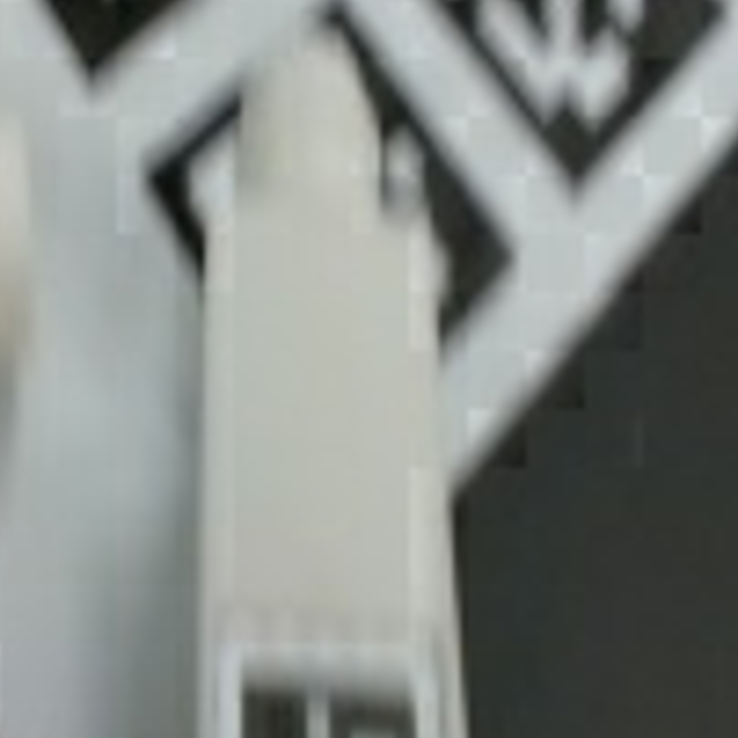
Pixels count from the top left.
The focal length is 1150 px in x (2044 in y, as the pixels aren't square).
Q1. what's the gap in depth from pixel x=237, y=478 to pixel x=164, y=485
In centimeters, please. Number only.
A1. 3.3

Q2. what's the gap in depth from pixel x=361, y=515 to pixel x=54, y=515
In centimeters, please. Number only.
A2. 2.8

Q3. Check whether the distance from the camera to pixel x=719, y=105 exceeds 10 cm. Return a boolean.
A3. True

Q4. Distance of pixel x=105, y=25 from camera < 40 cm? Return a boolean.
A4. True

